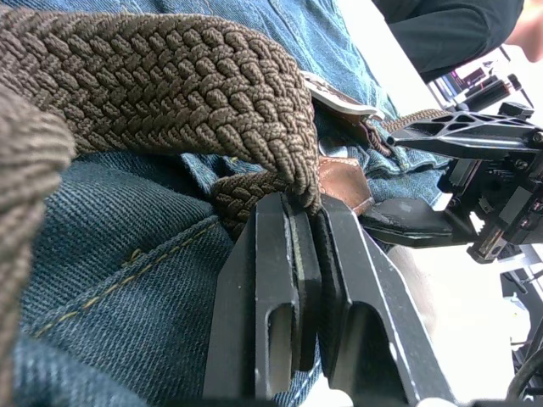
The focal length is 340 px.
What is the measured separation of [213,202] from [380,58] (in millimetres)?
482

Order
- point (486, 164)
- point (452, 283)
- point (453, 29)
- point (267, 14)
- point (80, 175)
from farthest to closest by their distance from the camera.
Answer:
point (453, 29), point (452, 283), point (267, 14), point (486, 164), point (80, 175)

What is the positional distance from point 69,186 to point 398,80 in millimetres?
558

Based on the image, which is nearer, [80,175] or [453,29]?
[80,175]

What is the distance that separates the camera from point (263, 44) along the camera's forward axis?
3.13 inches

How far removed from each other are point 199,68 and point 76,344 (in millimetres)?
68

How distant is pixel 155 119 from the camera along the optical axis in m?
0.086

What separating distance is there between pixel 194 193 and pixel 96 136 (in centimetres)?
3.8

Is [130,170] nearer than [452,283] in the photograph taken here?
Yes

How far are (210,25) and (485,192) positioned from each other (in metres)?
0.170

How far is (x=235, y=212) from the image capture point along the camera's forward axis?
0.365 feet

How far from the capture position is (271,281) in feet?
0.198

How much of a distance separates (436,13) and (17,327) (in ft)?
3.241

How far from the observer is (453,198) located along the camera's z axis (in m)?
0.198

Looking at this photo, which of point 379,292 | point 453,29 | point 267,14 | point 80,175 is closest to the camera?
point 379,292

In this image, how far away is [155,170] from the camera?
11.0cm

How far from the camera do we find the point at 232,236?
0.115 metres

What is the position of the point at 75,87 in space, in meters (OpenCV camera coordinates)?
(-0.050, -0.029, 0.085)

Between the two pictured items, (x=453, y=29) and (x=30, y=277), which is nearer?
(x=30, y=277)

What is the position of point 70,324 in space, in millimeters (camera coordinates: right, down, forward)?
(-45, 27, 74)

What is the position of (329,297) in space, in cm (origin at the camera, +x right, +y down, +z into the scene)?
(1.1, 1.8, 6.2)

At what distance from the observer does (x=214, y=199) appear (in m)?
0.117

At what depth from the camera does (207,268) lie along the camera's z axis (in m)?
0.104
